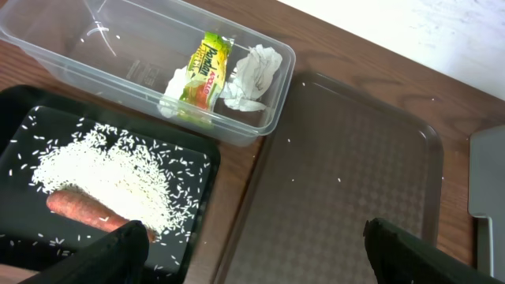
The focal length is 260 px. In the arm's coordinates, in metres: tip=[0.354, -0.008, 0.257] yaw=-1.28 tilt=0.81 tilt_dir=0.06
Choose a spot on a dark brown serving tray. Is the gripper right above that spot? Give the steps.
Dark brown serving tray: at (348, 170)
Where the gripper would land: (206, 228)
Gap right in the image ≈ 0.215 m
Gap up in the image ≈ 0.089 m
Image right, in the arm's axes = (cos(yaw), sin(yaw)) = (cos(-1.28), sin(-1.28)) = (0.287, -0.958)
Image up, in the arm's axes = (-sin(yaw), cos(yaw)) = (0.958, 0.287)
Move = gap right × image right + gap up × image up = 0.215 × (0.287, -0.958) + 0.089 × (0.958, 0.287) = (0.147, -0.180) m
Goal = tip + move = (0.354, -0.008) + (0.147, -0.180) = (0.501, -0.188) m
Length of the move = √(0.147² + (-0.180)²) = 0.232 m
Lined up (within 0.02 m)? 0.232 ≥ 0.02, so no
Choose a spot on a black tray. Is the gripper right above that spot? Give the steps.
Black tray: at (27, 218)
Where the gripper would land: (206, 228)
Gap right in the image ≈ -0.212 m
Gap up in the image ≈ 0.009 m
Image right, in the arm's axes = (cos(yaw), sin(yaw)) = (cos(-1.28), sin(-1.28)) = (0.287, -0.958)
Image up, in the arm's axes = (-sin(yaw), cos(yaw)) = (0.958, 0.287)
Move = gap right × image right + gap up × image up = -0.212 × (0.287, -0.958) + 0.009 × (0.958, 0.287) = (-0.052, 0.206) m
Goal = tip + move = (0.354, -0.008) + (-0.052, 0.206) = (0.302, 0.198) m
Length of the move = √((-0.052)² + 0.206²) = 0.212 m
Lined up (within 0.02 m)? 0.212 ≥ 0.02, so no
